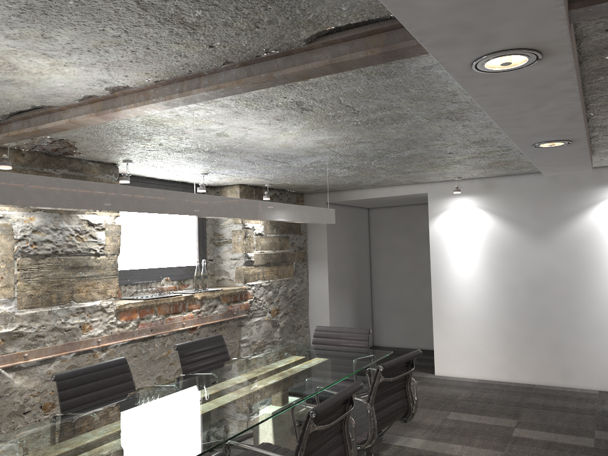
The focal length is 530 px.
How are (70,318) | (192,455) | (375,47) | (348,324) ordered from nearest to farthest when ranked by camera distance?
(375,47), (192,455), (70,318), (348,324)

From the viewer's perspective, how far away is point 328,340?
13.3 ft

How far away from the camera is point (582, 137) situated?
289 cm

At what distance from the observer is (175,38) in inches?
67.8

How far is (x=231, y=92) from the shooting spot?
6.69 ft

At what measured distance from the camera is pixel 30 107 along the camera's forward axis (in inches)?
97.7

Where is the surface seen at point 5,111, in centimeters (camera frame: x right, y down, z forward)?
(-143, -56, 252)

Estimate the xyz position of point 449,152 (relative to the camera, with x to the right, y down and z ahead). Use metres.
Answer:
(1.11, -0.58, 4.01)

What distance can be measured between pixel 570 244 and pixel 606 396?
1.44m

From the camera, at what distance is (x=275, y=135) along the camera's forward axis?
323 centimetres

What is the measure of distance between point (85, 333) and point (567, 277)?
4.43 meters

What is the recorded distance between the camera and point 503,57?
1.62 m

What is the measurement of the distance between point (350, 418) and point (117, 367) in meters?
1.43

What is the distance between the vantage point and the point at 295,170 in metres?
4.72

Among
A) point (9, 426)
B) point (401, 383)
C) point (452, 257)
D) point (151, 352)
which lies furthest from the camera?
point (452, 257)

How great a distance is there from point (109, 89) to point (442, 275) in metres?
4.43

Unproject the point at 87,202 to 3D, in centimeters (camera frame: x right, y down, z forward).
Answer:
(-85, -10, 206)

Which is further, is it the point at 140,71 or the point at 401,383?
the point at 401,383

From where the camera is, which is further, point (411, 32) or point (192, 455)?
point (192, 455)

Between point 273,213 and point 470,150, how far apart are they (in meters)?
1.70

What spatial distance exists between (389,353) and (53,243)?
7.93ft

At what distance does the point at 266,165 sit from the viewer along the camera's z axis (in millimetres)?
4380

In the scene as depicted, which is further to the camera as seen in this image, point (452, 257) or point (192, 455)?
point (452, 257)
